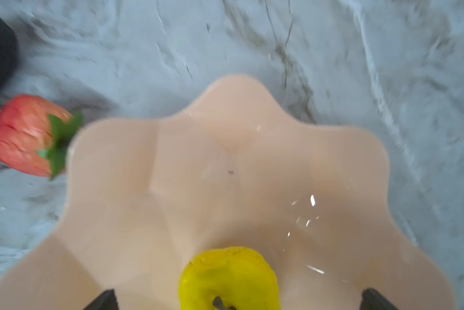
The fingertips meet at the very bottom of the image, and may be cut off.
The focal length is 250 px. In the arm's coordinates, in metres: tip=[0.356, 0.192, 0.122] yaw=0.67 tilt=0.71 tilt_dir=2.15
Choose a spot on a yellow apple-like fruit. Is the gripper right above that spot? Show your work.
Yellow apple-like fruit: at (229, 289)
Where the gripper would land: (230, 276)
Offset right in the picture ≈ -0.001 m
Offset up in the picture ≈ -0.007 m
Picture right, in the arm's axes = (cos(yaw), sin(yaw)) = (cos(0.67), sin(0.67)) = (0.784, 0.621)
Picture up, in the arm's axes = (-sin(yaw), cos(yaw)) = (-0.621, 0.784)
Move = offset right × picture right + offset up × picture up = -0.001 × (0.784, 0.621) + (-0.007) × (-0.621, 0.784) = (0.004, -0.006) m
Goal = tip + move = (0.356, 0.192) + (0.004, -0.006) = (0.360, 0.186) m
Length of the move = √(0.004² + (-0.006)²) = 0.007 m
Lined up (within 0.02 m)? 0.007 < 0.02, so yes
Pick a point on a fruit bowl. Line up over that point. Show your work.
Fruit bowl: at (224, 175)
Where the gripper would land: (230, 276)
Offset right in the picture ≈ -0.004 m
Offset up in the picture ≈ 0.062 m
Picture right, in the arm's axes = (cos(yaw), sin(yaw)) = (cos(0.67), sin(0.67)) = (0.784, 0.621)
Picture up, in the arm's axes = (-sin(yaw), cos(yaw)) = (-0.621, 0.784)
Move = offset right × picture right + offset up × picture up = -0.004 × (0.784, 0.621) + 0.062 × (-0.621, 0.784) = (-0.042, 0.046) m
Goal = tip + move = (0.356, 0.192) + (-0.042, 0.046) = (0.314, 0.238) m
Length of the move = √((-0.042)² + 0.046²) = 0.062 m
Already lined up (within 0.02 m)? 0.062 ≥ 0.02, so no
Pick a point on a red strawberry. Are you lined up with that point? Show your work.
Red strawberry: at (33, 130)
Where the gripper would land: (230, 276)
Offset right in the picture ≈ -0.128 m
Offset up in the picture ≈ 0.083 m
Picture right, in the arm's axes = (cos(yaw), sin(yaw)) = (cos(0.67), sin(0.67)) = (0.784, 0.621)
Picture up, in the arm's axes = (-sin(yaw), cos(yaw)) = (-0.621, 0.784)
Move = offset right × picture right + offset up × picture up = -0.128 × (0.784, 0.621) + 0.083 × (-0.621, 0.784) = (-0.152, -0.014) m
Goal = tip + move = (0.356, 0.192) + (-0.152, -0.014) = (0.204, 0.178) m
Length of the move = √((-0.152)² + (-0.014)²) = 0.153 m
Lined up (within 0.02 m)? 0.153 ≥ 0.02, so no
